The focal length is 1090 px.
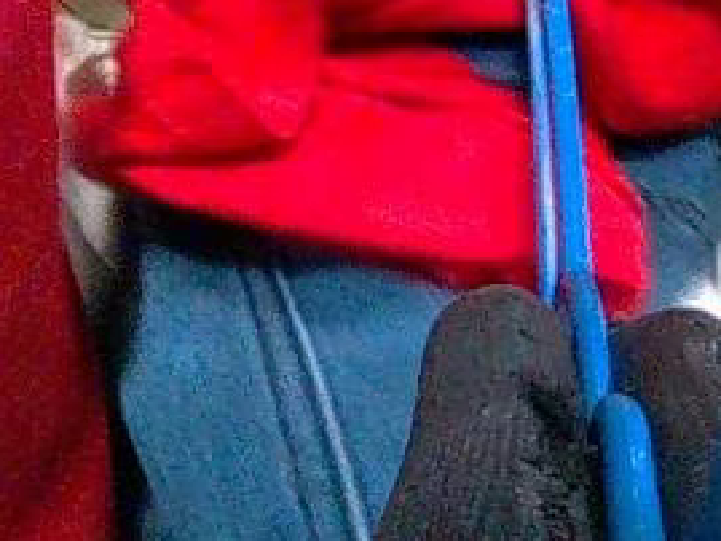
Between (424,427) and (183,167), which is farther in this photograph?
(183,167)

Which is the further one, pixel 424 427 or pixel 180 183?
pixel 180 183

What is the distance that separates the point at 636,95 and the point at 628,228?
4.9 centimetres

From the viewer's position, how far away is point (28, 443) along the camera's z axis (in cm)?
21.5

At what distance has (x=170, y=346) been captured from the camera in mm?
210

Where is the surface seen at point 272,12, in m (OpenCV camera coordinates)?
(-0.018, -0.053, 0.226)

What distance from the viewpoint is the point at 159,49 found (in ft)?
0.711

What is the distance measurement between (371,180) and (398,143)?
12 millimetres

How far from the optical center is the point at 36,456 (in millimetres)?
219

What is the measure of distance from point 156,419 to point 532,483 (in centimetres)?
14.6

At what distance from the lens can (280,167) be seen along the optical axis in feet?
0.693

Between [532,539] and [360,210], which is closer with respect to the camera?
[532,539]

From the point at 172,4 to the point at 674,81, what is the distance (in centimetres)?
11.8

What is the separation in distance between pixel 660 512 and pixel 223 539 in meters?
0.132

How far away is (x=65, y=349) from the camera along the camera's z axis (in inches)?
8.64

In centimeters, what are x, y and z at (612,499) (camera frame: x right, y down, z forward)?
(1.5, 1.4, 6.5)

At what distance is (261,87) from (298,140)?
0.041ft

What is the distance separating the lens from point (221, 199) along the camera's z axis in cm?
20.6

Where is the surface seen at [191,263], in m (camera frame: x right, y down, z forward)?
(-0.033, -0.001, 0.220)

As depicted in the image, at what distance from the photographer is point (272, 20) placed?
8.90 inches

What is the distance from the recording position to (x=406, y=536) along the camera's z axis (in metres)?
0.064
